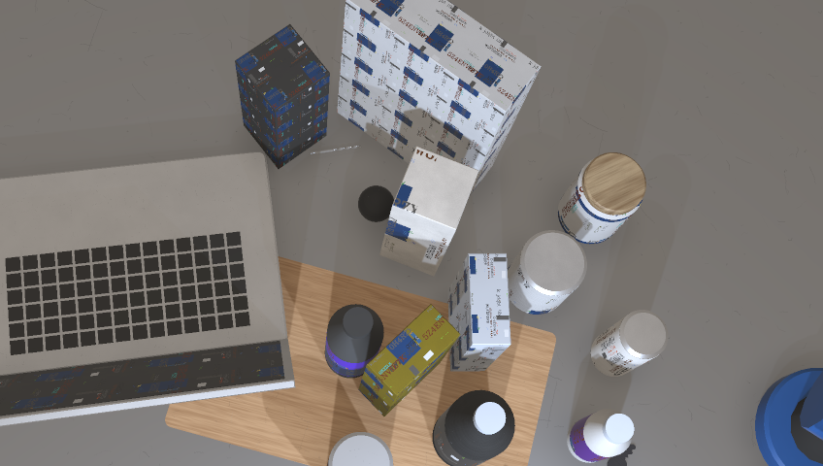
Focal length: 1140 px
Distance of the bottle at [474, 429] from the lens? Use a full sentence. The camera sees the bottle at [474, 429] at a depth of 1.12 m.
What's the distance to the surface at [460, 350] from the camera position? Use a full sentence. From the lens, the surface at [460, 350] is about 1.23 m away.
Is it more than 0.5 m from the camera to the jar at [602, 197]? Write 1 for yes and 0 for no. 1
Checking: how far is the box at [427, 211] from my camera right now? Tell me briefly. The camera depth at the box at [427, 211] is 1.15 m.
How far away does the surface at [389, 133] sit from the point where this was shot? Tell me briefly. The camera depth at the surface at [389, 133] is 1.33 m.
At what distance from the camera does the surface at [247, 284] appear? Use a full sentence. The distance from the camera to the surface at [247, 284] is 1.31 m.
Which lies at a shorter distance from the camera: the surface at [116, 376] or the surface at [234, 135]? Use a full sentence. The nearer to the camera, of the surface at [116, 376] and the surface at [234, 135], is the surface at [116, 376].
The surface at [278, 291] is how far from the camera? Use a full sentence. The surface at [278, 291] lies at roughly 1.31 m from the camera.
